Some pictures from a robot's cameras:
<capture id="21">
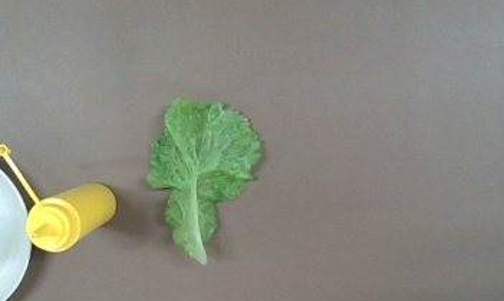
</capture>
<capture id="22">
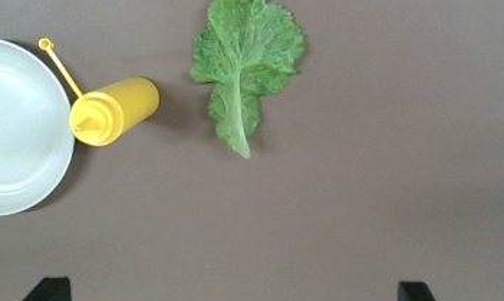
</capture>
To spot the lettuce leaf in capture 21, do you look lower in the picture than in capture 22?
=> yes
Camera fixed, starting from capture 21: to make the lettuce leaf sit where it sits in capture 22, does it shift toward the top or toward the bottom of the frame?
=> toward the top
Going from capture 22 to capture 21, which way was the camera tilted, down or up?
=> up
